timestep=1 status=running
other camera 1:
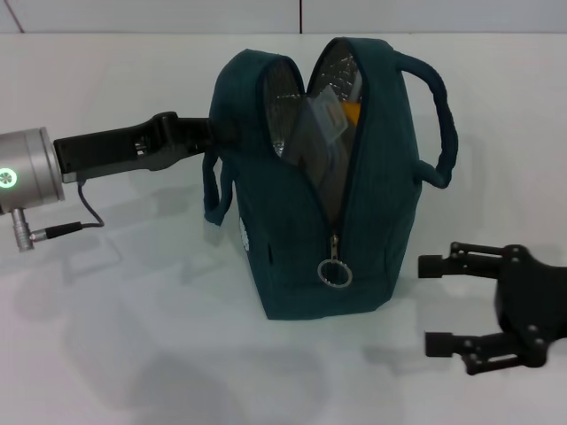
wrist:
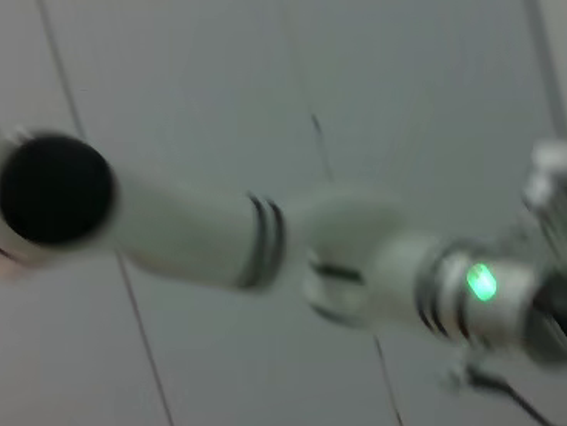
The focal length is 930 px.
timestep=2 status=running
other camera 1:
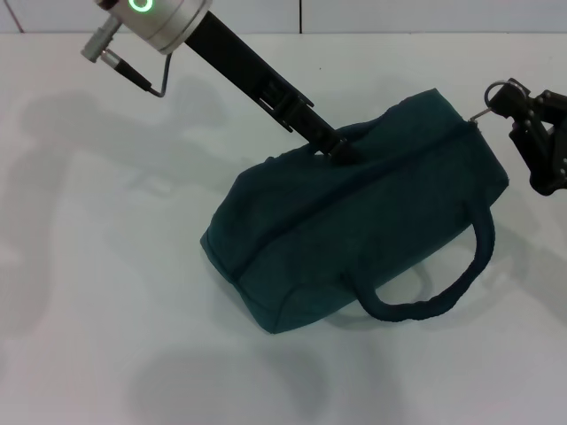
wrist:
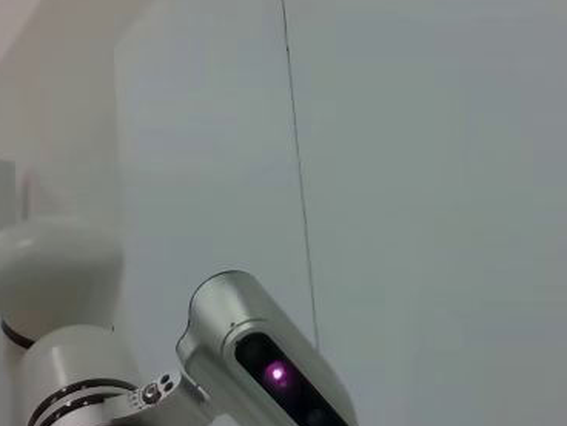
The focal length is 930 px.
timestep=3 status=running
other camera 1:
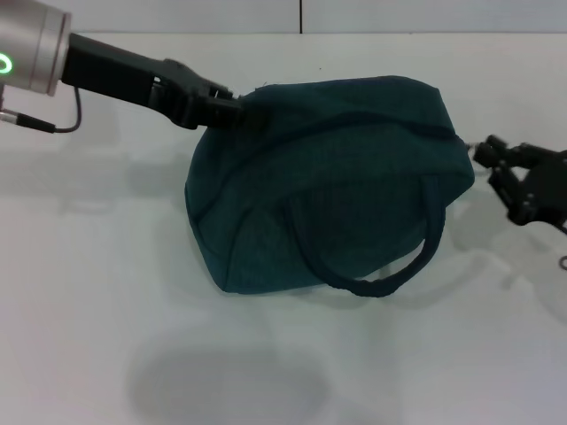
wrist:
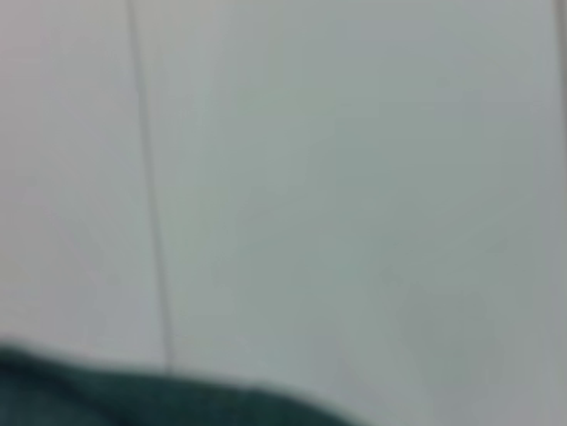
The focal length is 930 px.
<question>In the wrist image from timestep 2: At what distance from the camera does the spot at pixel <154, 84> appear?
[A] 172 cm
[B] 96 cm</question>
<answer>B</answer>
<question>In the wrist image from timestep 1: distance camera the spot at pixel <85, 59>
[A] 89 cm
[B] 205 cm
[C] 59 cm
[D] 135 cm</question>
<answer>D</answer>
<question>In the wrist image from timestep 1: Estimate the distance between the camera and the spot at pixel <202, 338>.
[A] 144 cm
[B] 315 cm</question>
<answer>A</answer>
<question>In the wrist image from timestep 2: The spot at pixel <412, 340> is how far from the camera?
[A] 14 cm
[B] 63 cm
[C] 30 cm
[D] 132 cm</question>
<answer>B</answer>
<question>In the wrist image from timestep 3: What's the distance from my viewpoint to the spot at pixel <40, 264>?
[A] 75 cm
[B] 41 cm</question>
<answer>A</answer>
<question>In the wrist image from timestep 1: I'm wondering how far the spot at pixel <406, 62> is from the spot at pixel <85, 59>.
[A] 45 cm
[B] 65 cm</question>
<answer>A</answer>
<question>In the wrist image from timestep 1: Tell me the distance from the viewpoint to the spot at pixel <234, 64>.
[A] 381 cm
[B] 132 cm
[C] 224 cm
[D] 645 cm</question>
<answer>B</answer>
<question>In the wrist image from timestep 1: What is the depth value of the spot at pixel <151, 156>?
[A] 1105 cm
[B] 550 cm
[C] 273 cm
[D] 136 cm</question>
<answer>D</answer>
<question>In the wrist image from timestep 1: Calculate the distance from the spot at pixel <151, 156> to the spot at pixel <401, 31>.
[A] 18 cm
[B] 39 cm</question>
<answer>B</answer>
